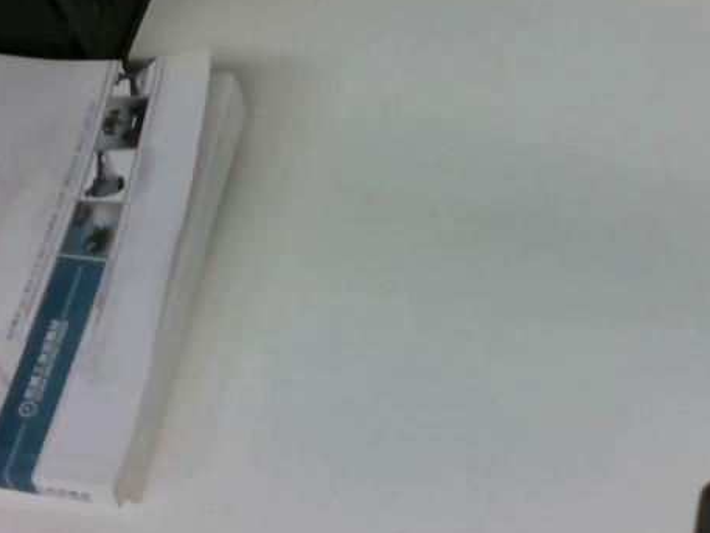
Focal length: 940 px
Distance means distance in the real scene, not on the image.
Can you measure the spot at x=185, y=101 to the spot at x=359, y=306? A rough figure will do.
about 12 cm

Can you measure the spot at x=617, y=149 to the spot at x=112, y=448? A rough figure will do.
about 25 cm

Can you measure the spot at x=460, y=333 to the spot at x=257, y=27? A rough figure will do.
about 19 cm

